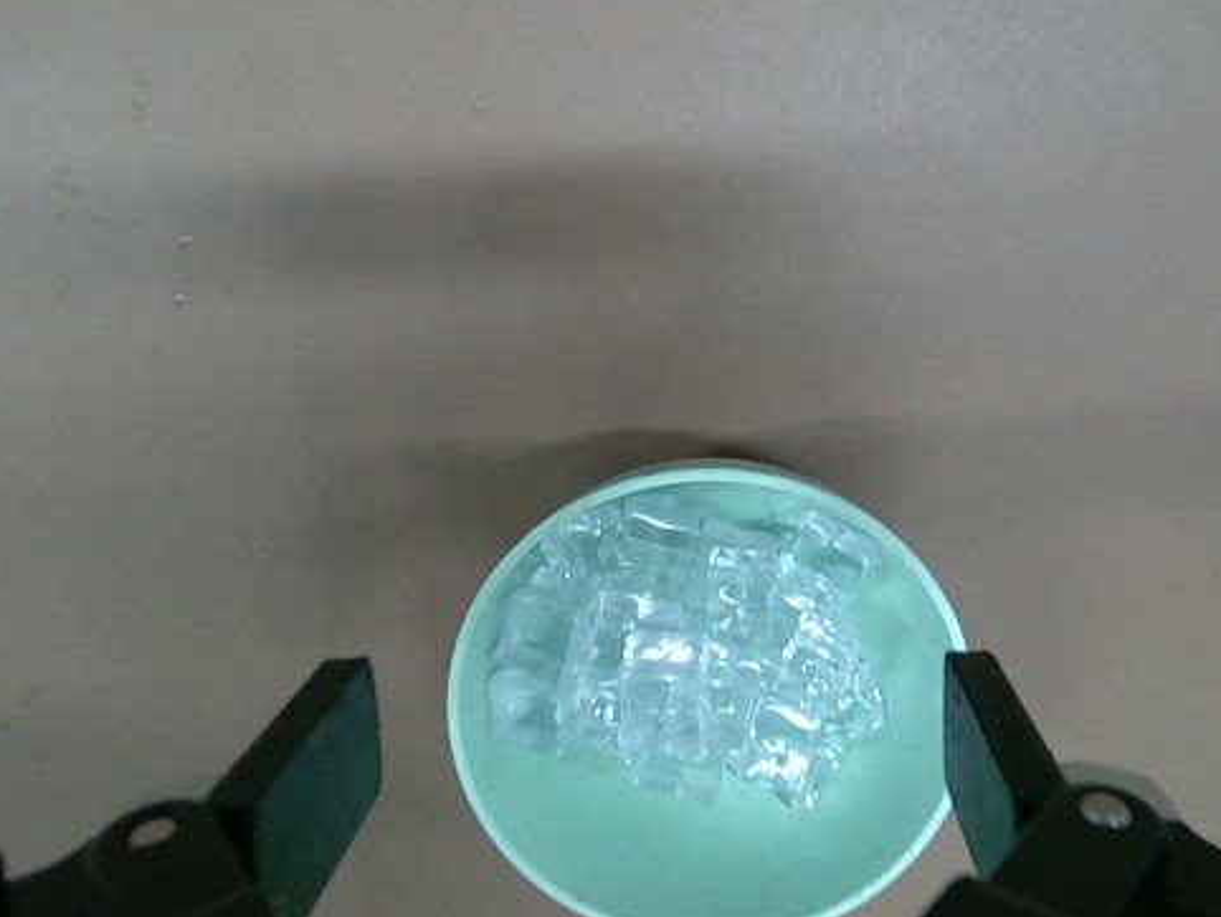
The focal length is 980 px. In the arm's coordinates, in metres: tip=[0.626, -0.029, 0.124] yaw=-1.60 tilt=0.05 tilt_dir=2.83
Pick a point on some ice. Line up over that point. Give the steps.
Ice: pixel (690, 659)
Going straight down, the gripper lands at: (690, 446)
Gap right in the image ≈ 0.000 m
Gap up in the image ≈ -0.057 m
Image right, in the arm's axes = (cos(yaw), sin(yaw)) = (cos(-1.60), sin(-1.60)) = (-0.029, -1.000)
Image up, in the arm's axes = (-sin(yaw), cos(yaw)) = (1.000, -0.029)
Move = gap right · image right + gap up · image up = 0.000 · (-0.029, -1.000) + (-0.057) · (1.000, -0.029) = (-0.057, 0.002) m
Goal = tip + move = (0.626, -0.029) + (-0.057, 0.002) = (0.569, -0.027) m
Length of the move = √((-0.057)² + 0.002²) = 0.057 m
Already lined up (within 0.02 m)? 0.057 ≥ 0.02, so no
